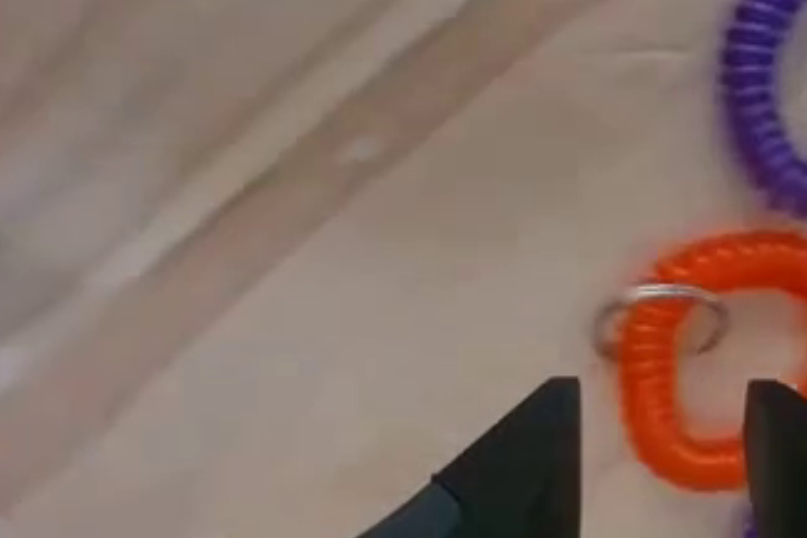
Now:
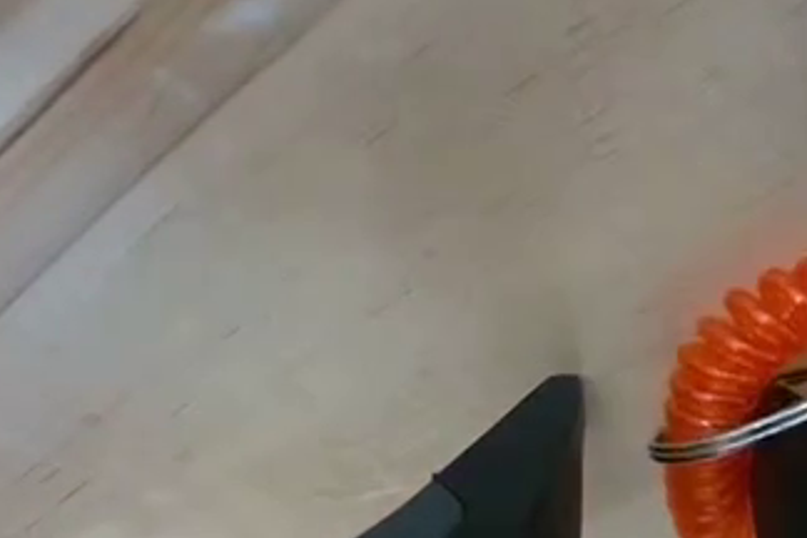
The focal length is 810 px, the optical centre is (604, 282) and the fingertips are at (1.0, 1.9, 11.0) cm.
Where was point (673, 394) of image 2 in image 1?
[637, 363]
